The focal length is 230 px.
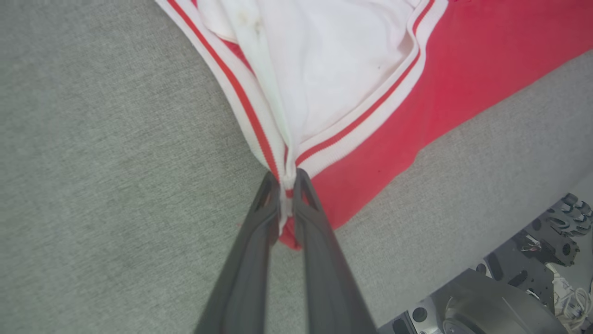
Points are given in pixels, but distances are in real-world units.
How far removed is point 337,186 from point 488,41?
0.492ft

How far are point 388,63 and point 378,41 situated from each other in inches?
0.56

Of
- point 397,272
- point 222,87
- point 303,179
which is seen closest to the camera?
point 303,179

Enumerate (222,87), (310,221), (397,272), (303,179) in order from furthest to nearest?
(397,272)
(222,87)
(303,179)
(310,221)

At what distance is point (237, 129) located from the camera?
5.29 inches

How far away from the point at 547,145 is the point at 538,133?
0.058 feet

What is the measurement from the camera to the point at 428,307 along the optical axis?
42.1cm

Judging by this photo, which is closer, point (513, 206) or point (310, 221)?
point (310, 221)

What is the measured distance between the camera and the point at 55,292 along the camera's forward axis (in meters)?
0.121

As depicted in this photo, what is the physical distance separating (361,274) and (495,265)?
50.2 cm

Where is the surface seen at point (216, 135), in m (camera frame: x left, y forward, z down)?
(0.047, 0.133, -0.014)

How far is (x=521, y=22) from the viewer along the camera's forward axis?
0.157 m

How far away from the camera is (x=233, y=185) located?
13.5 cm

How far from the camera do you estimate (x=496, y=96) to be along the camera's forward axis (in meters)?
0.159

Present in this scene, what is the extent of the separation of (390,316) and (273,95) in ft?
0.606

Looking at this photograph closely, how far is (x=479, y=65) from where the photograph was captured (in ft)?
0.500

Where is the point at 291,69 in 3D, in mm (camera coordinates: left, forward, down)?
(3, 117, -47)

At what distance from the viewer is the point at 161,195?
0.422ft

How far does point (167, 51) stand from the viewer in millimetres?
129

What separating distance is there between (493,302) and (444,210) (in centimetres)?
29.7

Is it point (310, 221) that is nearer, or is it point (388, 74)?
point (310, 221)

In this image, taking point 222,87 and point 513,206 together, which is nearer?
point 222,87

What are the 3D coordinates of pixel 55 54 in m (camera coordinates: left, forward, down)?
(0.141, 0.122, -0.062)
